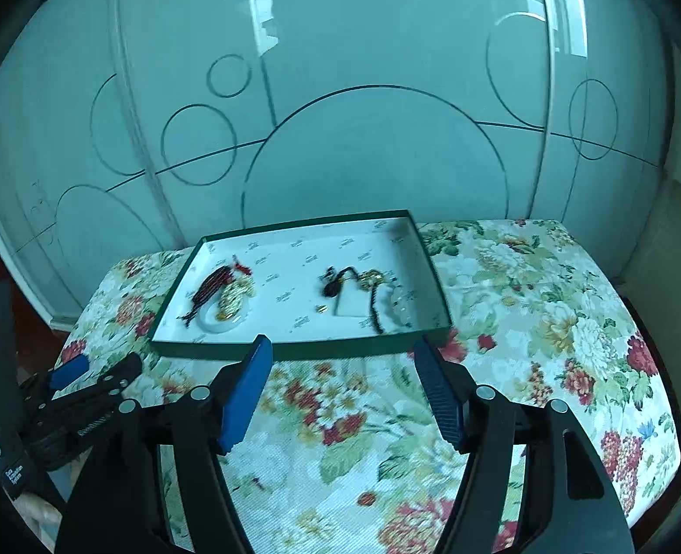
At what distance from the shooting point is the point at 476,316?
0.873 ft

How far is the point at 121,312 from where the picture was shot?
1.112ft

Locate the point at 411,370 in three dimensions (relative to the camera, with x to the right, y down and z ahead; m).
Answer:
(0.066, 0.087, 0.233)

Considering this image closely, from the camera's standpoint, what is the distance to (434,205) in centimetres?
43.2

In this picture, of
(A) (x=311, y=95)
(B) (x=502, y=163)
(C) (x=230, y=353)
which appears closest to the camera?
(C) (x=230, y=353)

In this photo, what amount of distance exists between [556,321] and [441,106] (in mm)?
333

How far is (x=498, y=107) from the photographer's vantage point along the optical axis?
30.7 cm

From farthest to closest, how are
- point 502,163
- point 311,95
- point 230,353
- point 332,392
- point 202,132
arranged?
1. point 502,163
2. point 202,132
3. point 311,95
4. point 230,353
5. point 332,392

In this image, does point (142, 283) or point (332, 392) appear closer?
point (332, 392)

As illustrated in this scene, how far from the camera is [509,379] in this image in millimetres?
204

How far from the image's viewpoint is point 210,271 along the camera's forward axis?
382mm

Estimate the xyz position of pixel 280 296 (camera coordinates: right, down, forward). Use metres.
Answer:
(-0.073, 0.024, 0.324)

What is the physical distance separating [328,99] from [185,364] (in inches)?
15.40

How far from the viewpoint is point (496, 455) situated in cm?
4.8

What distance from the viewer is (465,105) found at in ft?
1.029

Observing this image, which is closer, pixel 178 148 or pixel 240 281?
pixel 240 281

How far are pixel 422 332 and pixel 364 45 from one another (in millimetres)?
368

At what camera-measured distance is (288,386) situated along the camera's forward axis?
23.6 cm

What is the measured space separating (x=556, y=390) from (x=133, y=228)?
0.758 m

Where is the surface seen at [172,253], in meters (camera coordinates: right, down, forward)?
(-0.323, -0.044, 0.445)

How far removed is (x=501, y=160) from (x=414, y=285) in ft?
0.937

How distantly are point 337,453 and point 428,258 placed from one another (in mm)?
222

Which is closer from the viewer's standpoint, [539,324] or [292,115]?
[539,324]
